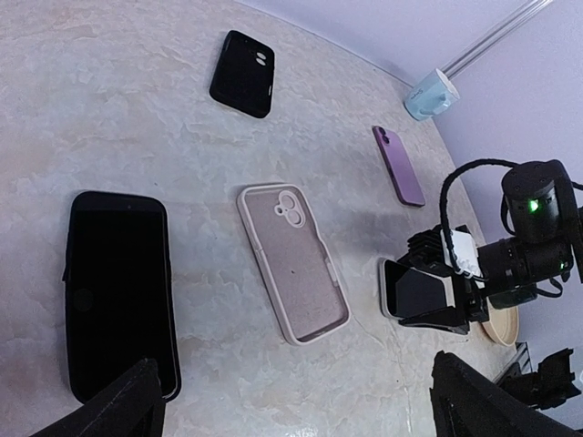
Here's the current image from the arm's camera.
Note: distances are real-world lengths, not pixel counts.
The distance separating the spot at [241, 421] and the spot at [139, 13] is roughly 18.3 inches.
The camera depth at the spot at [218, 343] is 9.0 inches.
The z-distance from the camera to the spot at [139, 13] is 12.8 inches.
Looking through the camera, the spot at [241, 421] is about 8.2 inches away.
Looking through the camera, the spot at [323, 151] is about 16.0 inches away.
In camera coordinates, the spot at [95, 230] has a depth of 7.8 inches.
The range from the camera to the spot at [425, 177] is 22.3 inches.
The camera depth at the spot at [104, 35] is 11.0 inches.
